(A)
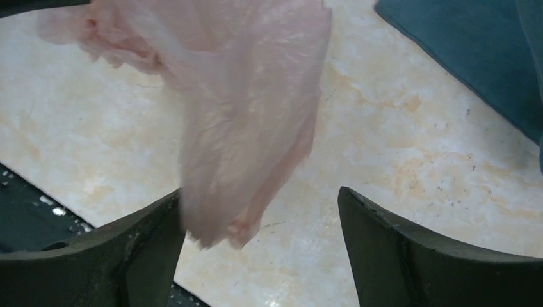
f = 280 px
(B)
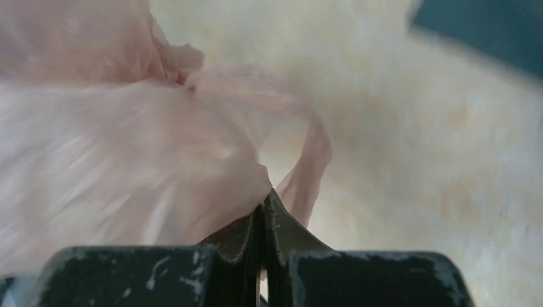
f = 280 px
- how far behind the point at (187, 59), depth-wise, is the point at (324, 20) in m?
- Relative to the camera, the point at (324, 20) is deeper than the point at (187, 59) by 0.144 m.
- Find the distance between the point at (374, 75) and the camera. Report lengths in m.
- From the look of it, the point at (374, 75) is 0.284 m from the camera.
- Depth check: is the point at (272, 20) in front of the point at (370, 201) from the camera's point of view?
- Nope.
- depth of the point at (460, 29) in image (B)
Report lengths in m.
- In camera coordinates, the point at (460, 29) in image (B) has a depth of 0.247 m.
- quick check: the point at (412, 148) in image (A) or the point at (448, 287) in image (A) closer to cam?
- Checking the point at (412, 148) in image (A) against the point at (448, 287) in image (A), the one with less depth is the point at (448, 287) in image (A).
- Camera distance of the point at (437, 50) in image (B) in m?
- Looking through the camera, the point at (437, 50) in image (B) is about 0.258 m away.
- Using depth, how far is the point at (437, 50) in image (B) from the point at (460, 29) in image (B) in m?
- The distance from the point at (437, 50) in image (B) to the point at (460, 29) in image (B) is 0.024 m.
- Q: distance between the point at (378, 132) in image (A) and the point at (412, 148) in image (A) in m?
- Straight-line distance, the point at (378, 132) in image (A) to the point at (412, 148) in image (A): 0.038 m.
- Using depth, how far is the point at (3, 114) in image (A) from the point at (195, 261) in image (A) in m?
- The estimated distance from the point at (195, 261) in image (A) to the point at (3, 114) in image (A) is 0.238 m.
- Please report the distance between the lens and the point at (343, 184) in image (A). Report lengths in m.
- The estimated depth of the point at (343, 184) in image (A) from the camera is 0.272 m.
